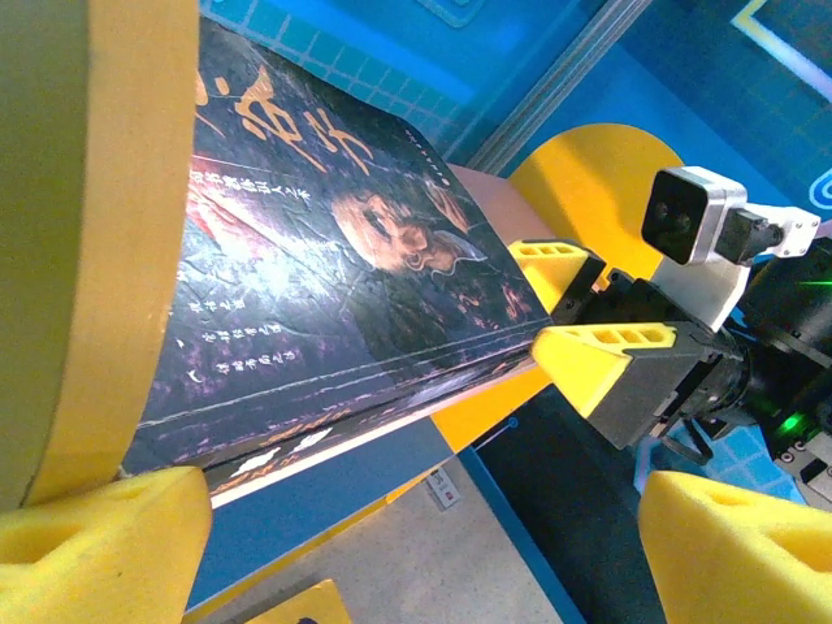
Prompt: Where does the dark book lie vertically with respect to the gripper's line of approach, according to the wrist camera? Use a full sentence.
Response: In the wrist camera image, the vertical offset of the dark book from the gripper's pointing line is 0.8cm up.

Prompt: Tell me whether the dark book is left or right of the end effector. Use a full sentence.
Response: To center on the dark book, the arm must translate left.

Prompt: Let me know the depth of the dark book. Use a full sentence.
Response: From the viewpoint of this photo, the dark book is 15.5cm away.

